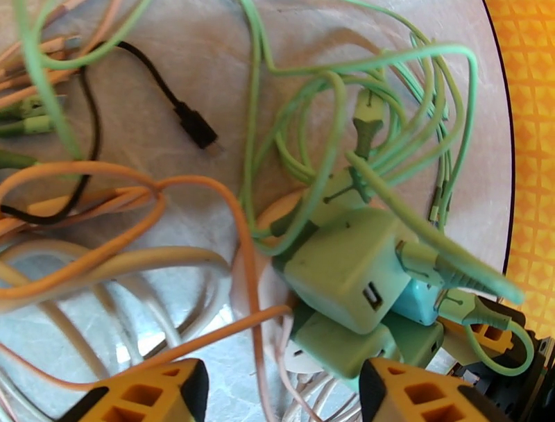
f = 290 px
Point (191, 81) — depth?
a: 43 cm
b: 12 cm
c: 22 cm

b: 12 cm

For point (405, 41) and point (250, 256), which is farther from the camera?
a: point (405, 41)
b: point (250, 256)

a: point (405, 41)

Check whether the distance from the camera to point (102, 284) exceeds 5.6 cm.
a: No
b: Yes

b: Yes

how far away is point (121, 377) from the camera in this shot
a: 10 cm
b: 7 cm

b: 7 cm

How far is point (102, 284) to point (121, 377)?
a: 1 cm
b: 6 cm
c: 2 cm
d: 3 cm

b: 6 cm

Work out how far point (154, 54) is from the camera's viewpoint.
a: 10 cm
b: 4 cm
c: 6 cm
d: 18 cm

a: 10 cm

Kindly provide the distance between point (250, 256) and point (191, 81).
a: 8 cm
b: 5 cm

a: 8 cm

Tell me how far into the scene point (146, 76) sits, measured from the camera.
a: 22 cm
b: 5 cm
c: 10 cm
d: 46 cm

c: 10 cm

